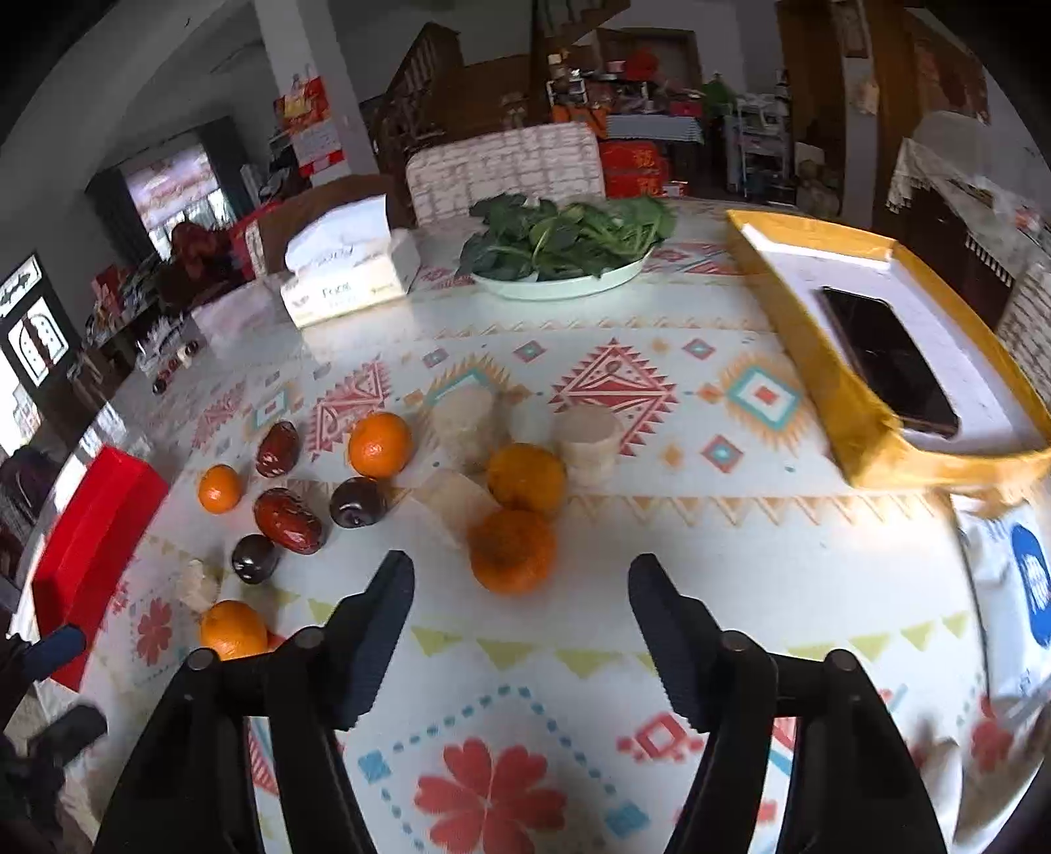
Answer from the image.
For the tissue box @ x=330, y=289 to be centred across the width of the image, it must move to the right.
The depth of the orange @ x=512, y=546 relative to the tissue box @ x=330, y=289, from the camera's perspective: closer.
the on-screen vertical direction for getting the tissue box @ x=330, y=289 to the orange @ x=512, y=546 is down
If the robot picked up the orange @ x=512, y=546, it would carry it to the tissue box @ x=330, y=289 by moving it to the left in the frame.
